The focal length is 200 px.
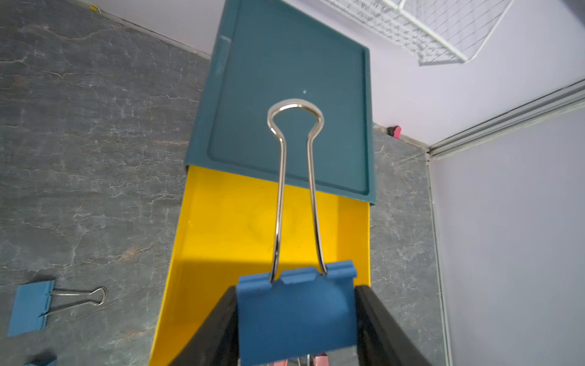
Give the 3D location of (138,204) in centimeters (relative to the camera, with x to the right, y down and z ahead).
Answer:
(-24.4, 3.6, 32.0)

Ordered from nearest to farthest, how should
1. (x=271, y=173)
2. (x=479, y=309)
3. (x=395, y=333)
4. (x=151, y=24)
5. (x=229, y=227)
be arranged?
(x=395, y=333), (x=271, y=173), (x=229, y=227), (x=151, y=24), (x=479, y=309)

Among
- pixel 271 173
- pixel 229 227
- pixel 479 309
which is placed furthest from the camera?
pixel 479 309

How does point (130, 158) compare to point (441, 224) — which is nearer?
point (130, 158)

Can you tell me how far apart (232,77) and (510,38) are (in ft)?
1.66

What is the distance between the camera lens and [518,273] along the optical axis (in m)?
0.46

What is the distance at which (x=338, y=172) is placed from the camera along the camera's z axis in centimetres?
20.9

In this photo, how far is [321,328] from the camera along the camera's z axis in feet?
0.26

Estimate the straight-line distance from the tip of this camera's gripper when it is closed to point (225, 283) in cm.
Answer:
13.9

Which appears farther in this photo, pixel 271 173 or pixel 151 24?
pixel 151 24

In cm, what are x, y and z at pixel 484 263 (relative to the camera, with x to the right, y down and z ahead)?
(47.1, 19.5, 50.9)

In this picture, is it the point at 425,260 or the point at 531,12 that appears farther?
the point at 425,260

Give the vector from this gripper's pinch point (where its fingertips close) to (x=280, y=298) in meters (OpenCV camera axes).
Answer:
(-0.006, -0.008, -0.017)

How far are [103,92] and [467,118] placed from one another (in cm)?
81.6

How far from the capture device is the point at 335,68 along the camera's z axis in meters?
0.25

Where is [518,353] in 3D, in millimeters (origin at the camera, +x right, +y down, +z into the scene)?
(473, 343, 433)

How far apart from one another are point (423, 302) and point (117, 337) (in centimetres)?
60.9

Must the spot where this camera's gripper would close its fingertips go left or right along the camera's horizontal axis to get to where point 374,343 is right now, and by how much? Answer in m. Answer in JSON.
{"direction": "right", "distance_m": 0.025}

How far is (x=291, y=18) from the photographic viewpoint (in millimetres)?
234

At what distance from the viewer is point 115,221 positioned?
304 millimetres

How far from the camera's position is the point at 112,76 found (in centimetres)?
34.8

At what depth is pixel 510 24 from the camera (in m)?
0.35

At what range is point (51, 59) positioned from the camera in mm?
319

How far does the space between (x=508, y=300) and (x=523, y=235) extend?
0.14 metres

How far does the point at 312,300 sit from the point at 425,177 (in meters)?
0.68

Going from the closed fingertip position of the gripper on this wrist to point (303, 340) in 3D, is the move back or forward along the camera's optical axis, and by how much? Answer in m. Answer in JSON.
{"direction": "back", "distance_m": 0.018}

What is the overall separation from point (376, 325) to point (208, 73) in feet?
0.65
